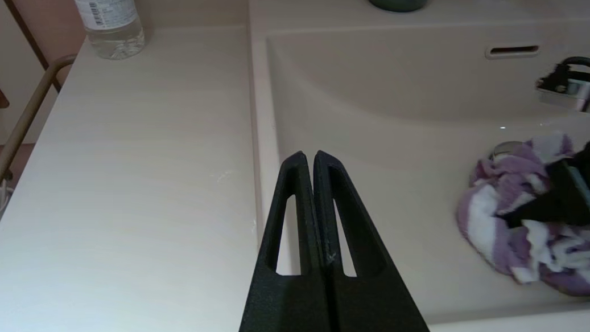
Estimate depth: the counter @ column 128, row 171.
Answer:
That's 13.5 inches.
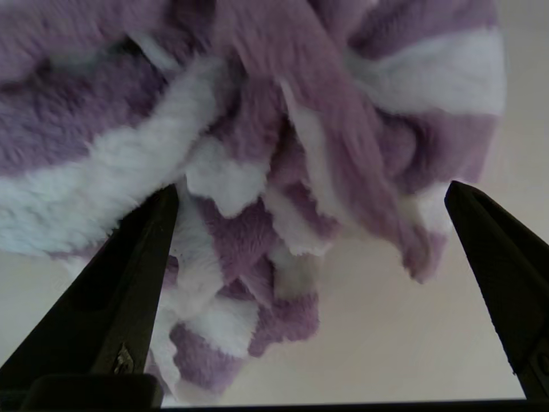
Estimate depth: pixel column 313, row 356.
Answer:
That's 7.4 inches.
